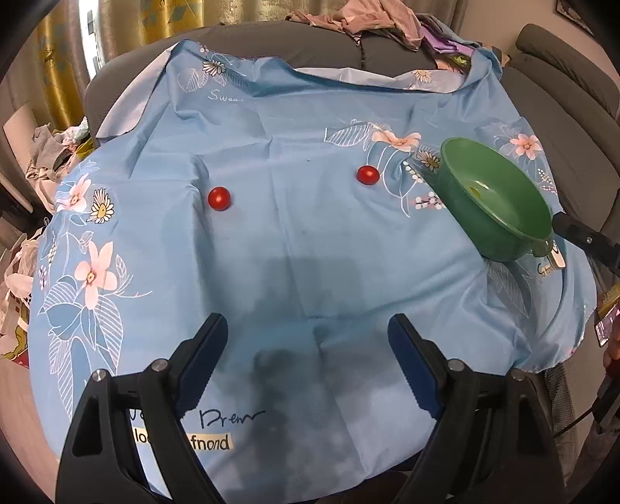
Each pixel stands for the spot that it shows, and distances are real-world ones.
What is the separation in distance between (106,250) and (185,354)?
0.813 feet

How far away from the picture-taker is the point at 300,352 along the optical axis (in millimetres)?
155

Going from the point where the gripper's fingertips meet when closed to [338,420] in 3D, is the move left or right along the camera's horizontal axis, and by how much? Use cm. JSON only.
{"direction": "right", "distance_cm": 2.1}

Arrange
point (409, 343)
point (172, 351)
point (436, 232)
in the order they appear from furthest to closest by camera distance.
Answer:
point (436, 232)
point (172, 351)
point (409, 343)

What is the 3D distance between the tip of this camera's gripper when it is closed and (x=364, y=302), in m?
0.097

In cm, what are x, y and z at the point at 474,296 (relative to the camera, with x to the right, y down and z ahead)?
(17.2, 4.5, 20.3)

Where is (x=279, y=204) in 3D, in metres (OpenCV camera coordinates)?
(-0.037, -0.058, 0.276)

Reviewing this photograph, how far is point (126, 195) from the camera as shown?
9.67 inches

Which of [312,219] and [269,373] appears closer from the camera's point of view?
[269,373]

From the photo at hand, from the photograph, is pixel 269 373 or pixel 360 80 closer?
pixel 269 373

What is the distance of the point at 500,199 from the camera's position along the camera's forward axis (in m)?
0.304

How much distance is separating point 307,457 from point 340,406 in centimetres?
5.0

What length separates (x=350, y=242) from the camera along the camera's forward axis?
25.2 centimetres

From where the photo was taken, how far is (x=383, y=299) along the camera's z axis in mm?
215

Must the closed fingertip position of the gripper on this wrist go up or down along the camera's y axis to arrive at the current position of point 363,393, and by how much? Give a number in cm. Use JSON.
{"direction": "down", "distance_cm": 7.1}

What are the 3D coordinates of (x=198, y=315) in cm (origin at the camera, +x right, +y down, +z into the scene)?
(-9.1, 5.0, 17.2)

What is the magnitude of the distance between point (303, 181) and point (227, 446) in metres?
0.299

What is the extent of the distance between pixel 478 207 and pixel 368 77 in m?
0.504

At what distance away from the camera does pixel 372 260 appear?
0.787ft

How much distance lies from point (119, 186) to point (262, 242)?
232 mm

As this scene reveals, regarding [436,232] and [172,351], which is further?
[436,232]

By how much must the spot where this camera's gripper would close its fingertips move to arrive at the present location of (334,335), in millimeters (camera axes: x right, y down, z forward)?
(18, 27, 42)

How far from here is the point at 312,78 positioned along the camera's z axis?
472 mm

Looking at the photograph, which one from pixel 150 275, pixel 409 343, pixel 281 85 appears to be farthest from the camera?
pixel 281 85

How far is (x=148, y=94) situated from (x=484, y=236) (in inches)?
26.90

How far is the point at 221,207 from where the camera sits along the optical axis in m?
0.256

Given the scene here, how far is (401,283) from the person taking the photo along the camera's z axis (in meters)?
0.224
